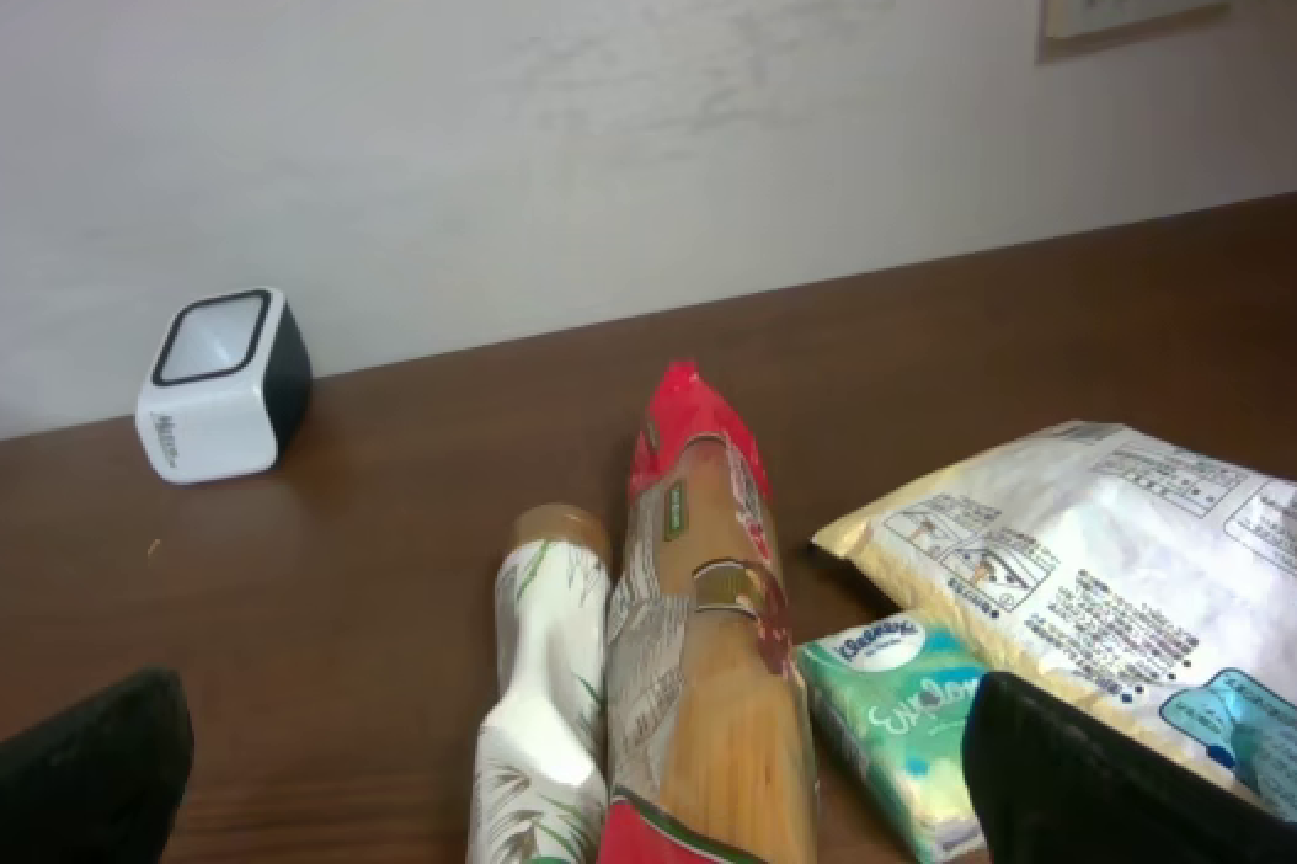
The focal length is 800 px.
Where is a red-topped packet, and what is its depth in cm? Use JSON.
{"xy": [710, 724], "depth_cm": 22.1}
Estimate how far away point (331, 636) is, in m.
0.37
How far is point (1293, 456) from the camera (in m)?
0.35
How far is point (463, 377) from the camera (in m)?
0.59
